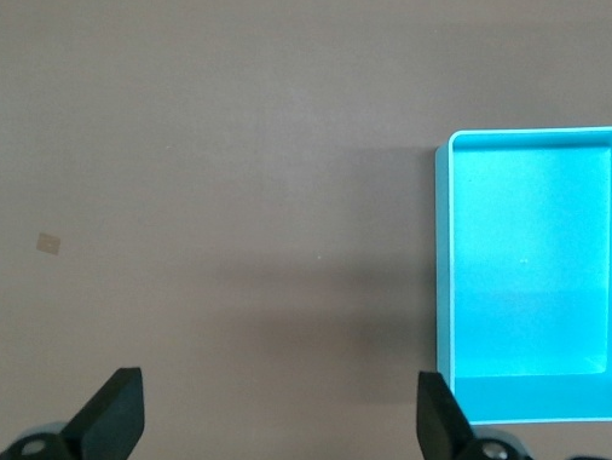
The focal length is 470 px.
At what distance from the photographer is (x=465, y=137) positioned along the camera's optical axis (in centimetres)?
49.9

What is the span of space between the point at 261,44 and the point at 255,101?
0.071 metres

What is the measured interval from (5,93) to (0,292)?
0.260 m

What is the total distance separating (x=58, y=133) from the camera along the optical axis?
0.600 m

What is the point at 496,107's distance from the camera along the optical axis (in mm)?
574

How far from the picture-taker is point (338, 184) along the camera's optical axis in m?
0.593

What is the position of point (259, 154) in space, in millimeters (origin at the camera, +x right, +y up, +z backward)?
(-59, 96, -592)

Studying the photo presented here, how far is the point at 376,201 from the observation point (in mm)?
593

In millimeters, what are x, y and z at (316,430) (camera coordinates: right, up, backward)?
(14, -266, -630)

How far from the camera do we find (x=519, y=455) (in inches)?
4.16

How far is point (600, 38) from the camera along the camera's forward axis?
560 millimetres

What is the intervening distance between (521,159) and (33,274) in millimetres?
649

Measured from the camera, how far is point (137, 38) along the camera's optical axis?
0.582 meters

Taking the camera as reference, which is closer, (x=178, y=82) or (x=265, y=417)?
(x=178, y=82)

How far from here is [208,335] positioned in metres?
0.621

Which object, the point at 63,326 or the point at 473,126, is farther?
the point at 63,326

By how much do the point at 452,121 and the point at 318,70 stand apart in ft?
0.590

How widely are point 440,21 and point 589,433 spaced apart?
569mm

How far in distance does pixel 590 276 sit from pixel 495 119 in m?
0.236

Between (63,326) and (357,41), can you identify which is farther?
(63,326)

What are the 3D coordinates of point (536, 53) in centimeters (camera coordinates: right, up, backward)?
(28.7, 21.9, -56.5)
